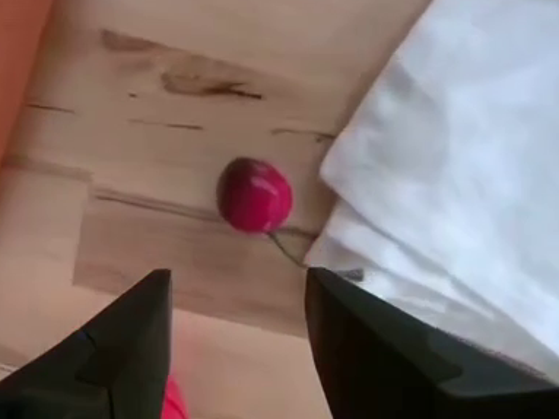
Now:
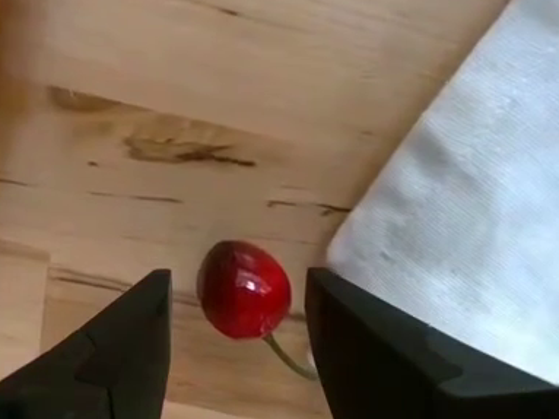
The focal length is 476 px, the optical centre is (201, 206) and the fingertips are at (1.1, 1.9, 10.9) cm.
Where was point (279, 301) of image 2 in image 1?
[282, 206]
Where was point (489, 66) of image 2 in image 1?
[443, 15]
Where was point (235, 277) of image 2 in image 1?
[247, 186]
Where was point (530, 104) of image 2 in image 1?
[473, 44]
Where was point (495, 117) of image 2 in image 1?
[447, 54]
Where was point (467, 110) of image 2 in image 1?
[427, 48]
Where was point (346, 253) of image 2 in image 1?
[335, 169]
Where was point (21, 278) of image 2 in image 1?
[65, 197]
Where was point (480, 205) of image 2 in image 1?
[438, 122]
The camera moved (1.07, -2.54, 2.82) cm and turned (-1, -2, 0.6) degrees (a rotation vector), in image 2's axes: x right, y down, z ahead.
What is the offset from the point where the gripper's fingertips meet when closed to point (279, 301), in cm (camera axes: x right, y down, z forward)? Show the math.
In image 1: (282, 206)
Lens distortion: small
Corrected for the turn = (282, 206) rotated by (1, 2, -0.6) degrees = (299, 197)
Disparity in y = 197 − 301 = -104 px
Pixels from centre = 197 − 206 = -9 px
Depth = (focal length × move down − pixels from centre × move ahead) ÷ disparity = (476 × (-2.54) − (-9) × 2.82) ÷ (-104) = (-1209.04 − (-25.38)) ÷ (-104) = -1183.66 ÷ (-104) = 11.4 cm
Right of the camera = (x − centre x) × depth ÷ focal length = (279 − 201) × 11.4 ÷ 476 = 1.9 cm
Down from the camera = (y − centre y) × depth ÷ focal length = (301 − 206) × 11.4 ÷ 476 = 2.3 cm
Offset = (right, down, depth) − fingertips = (1.9, 2.3, 11.4) − (1.1, 1.9, 10.9) = (0.8, 0.4, 0.5) cm
Would closing now pinch that exact spot? yes
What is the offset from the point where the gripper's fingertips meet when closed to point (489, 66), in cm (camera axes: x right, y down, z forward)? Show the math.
In image 1: (443, 15)
Lens distortion: small
Corrected for the turn = (443, 15) rotated by (1, 2, -0.6) degrees = (464, -1)
Disparity in y = -1 − 66 = -67 px
Pixels from centre = -1 − 206 = -207 px
Depth = (focal length × move down − pixels from centre × move ahead) ÷ disparity = (476 × (-2.54) − (-207) × 2.82) ÷ (-67) = (-1209.04 − (-583.74)) ÷ (-67) = -625.3 ÷ (-67) = 9.3 cm
Right of the camera = (x − centre x) × depth ÷ focal length = (489 − 201) × 9.3 ÷ 476 = 5.6 cm
Down from the camera = (y − centre y) × depth ÷ focal length = (66 − 206) × 9.3 ÷ 476 = -2.7 cm
Offset = (right, down, depth) − fingertips = (5.6, -2.7, 9.3) − (1.1, 1.9, 10.9) = (4.5, -4.6, -1.6) cm
Would closing now pinch that exact spot? no
